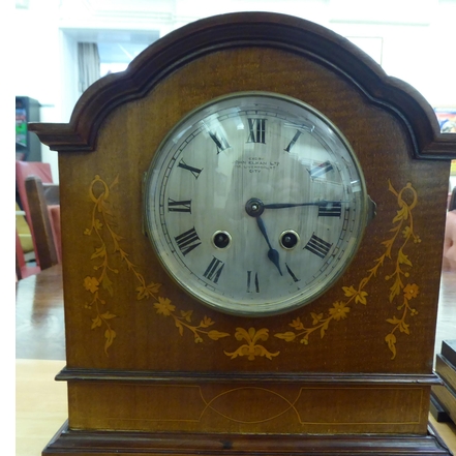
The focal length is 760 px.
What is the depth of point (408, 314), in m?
0.546
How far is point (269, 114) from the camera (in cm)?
52.5
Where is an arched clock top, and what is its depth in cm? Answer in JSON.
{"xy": [265, 37], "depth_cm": 51.9}
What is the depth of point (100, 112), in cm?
52.4
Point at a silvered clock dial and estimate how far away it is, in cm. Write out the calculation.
Position in the image: (254, 204)
Edges: (205, 104), (306, 303)
Span in the image = sqrt((306 - 205)^2 + (303 - 104)^2) = 223 px
Actual span: about 15.6 cm
Distance from the camera = focal length * actual span / span in the image = 760 * 15.6 / 223 = 53.2 cm
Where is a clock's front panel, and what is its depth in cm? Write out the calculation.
Position in the image: (234, 256)
Edges: (63, 263), (438, 266)
Span in the image = sqrt((438 - 63)^2 + (266 - 263)^2) = 375 px
Actual span: about 26.6 cm
Distance from the camera = focal length * actual span / span in the image = 760 * 26.6 / 375 = 53.9 cm
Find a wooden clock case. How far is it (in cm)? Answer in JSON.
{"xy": [246, 364], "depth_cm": 54.8}
